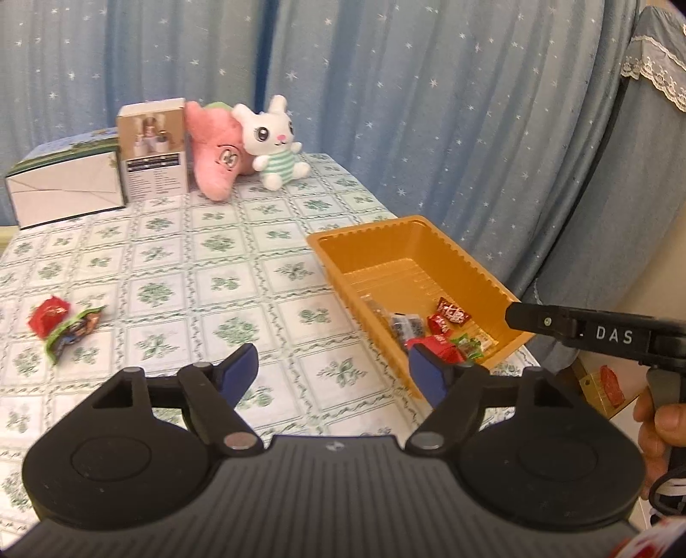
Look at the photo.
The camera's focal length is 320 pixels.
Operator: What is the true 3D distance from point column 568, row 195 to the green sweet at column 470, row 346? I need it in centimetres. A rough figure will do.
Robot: Around 102 cm
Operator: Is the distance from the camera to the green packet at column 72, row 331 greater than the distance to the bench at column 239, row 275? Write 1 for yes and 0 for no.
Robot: 0
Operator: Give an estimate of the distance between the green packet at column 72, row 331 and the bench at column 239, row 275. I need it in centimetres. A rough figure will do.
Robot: Around 25 cm
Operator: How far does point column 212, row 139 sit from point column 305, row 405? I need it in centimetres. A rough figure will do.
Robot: Around 52 cm
